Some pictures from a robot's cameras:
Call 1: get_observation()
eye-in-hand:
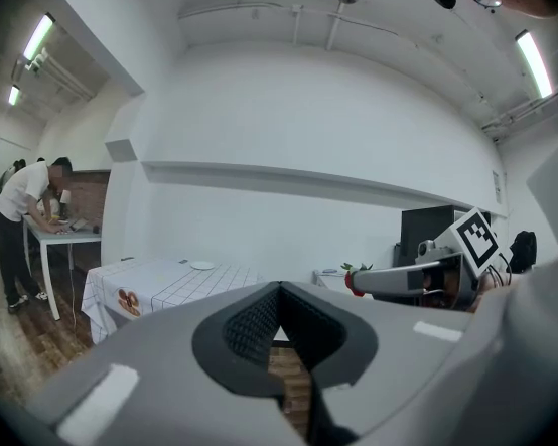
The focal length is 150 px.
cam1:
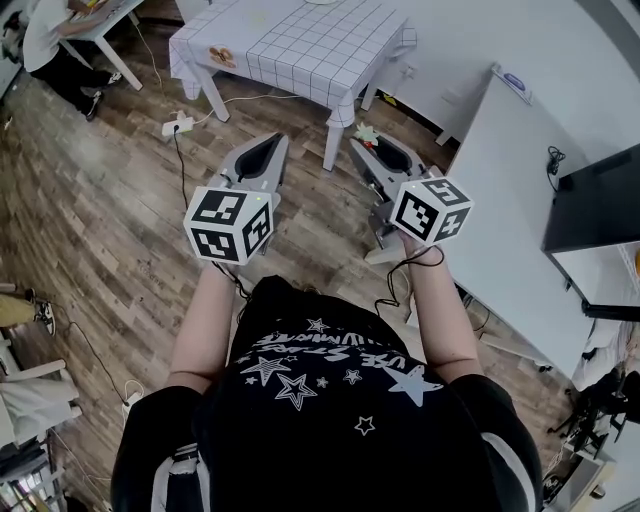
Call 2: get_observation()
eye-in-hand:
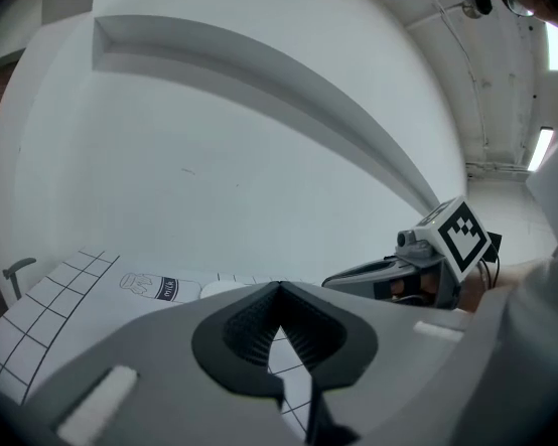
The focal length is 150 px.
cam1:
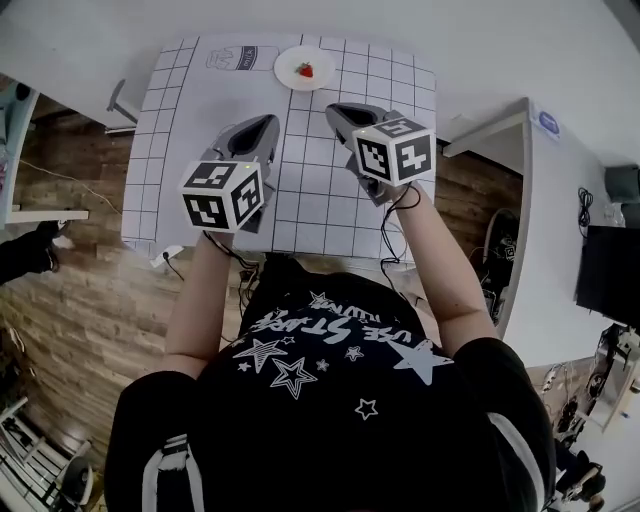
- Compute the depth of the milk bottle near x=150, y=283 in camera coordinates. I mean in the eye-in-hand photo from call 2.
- 29.5 cm.
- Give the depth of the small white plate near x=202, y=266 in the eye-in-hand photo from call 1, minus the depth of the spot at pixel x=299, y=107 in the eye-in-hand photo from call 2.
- 39.6 cm.
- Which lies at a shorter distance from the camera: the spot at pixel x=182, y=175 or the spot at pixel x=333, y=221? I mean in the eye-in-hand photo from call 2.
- The spot at pixel x=182, y=175.
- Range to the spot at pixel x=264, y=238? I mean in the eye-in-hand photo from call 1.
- 115.4 cm.
